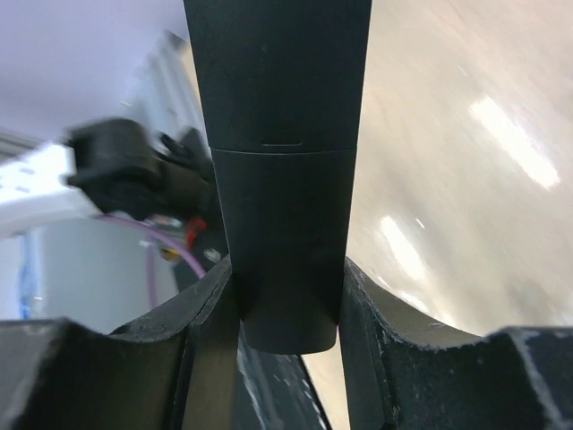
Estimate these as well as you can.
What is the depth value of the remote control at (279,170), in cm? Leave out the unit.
10.1
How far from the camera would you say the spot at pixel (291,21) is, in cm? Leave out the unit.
7.9
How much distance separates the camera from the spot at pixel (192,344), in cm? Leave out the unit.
7.4
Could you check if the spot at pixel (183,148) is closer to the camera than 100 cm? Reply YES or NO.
YES
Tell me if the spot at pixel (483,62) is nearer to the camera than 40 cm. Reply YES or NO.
YES
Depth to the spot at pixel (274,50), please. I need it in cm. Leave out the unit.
8.2
